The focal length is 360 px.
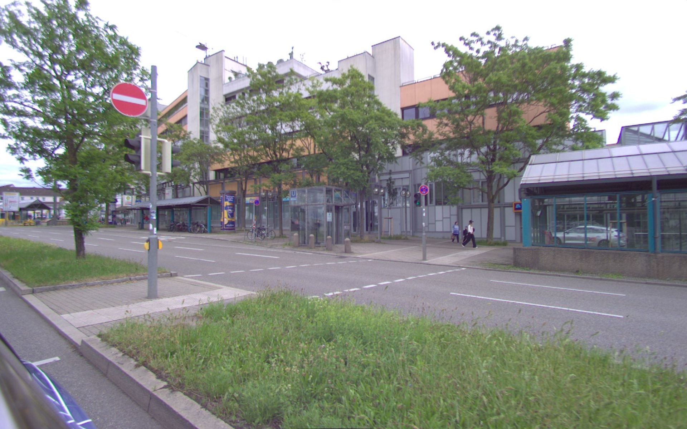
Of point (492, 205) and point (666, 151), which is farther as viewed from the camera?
point (492, 205)

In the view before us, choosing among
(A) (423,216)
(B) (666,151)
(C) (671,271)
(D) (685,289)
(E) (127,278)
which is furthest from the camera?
(A) (423,216)

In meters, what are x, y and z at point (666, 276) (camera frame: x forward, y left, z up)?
(10.56, -9.71, -1.83)

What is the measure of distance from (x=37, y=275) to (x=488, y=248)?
70.7 feet

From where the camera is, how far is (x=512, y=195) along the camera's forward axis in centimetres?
2811

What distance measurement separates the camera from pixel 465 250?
67.7 feet

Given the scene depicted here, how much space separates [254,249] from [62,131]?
1325 cm

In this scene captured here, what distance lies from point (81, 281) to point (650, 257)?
600 inches

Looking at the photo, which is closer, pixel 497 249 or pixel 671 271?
pixel 671 271

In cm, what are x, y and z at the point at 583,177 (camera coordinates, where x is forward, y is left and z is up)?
(1226, -840, 121)

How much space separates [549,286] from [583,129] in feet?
45.7

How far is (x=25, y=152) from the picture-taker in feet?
34.2

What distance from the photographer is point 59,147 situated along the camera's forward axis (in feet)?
34.5

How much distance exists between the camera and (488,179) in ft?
95.9

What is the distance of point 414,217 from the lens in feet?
108

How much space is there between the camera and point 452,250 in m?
20.2

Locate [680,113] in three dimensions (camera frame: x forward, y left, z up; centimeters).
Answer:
(1881, -1805, 514)

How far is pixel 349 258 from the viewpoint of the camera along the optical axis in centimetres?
1657

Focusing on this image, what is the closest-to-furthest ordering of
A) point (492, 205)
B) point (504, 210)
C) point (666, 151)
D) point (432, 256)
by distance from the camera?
point (666, 151)
point (432, 256)
point (492, 205)
point (504, 210)

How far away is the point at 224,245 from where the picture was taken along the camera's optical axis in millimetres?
24582

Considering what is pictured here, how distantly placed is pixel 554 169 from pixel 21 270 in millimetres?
16756

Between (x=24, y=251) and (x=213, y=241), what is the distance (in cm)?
1652

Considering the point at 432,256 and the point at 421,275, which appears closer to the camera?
the point at 421,275
